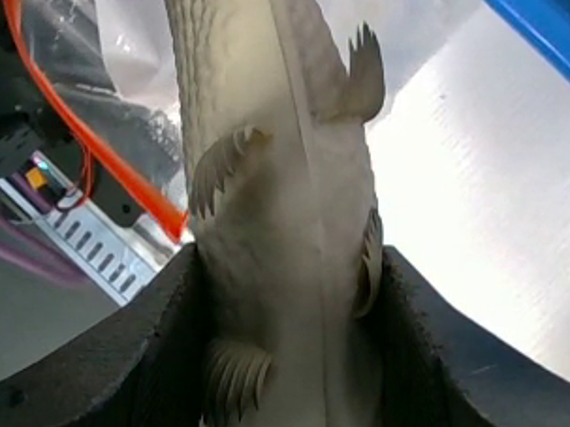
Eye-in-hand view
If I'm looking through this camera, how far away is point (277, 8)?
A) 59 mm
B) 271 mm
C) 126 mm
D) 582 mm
C
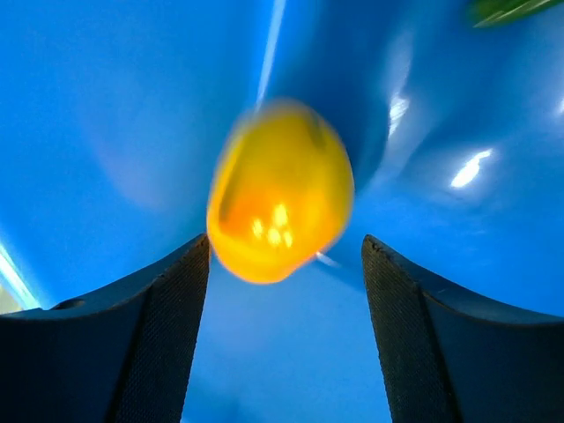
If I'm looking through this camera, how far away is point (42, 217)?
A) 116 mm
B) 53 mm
A
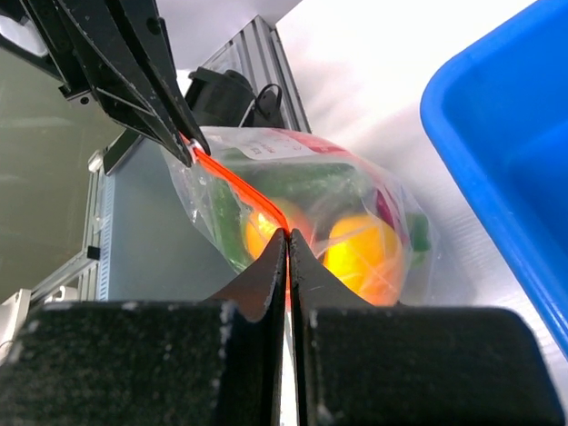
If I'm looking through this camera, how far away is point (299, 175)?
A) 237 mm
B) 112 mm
A
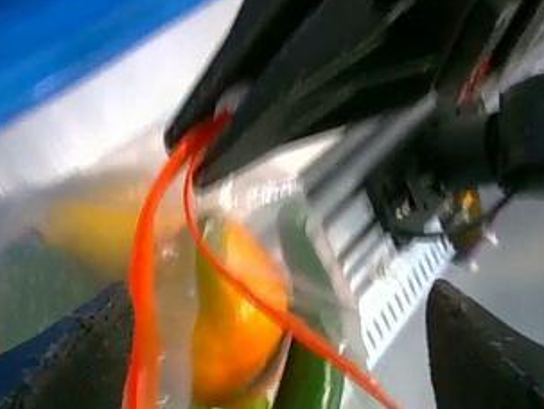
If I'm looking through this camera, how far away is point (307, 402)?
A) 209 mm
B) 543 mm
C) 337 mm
A
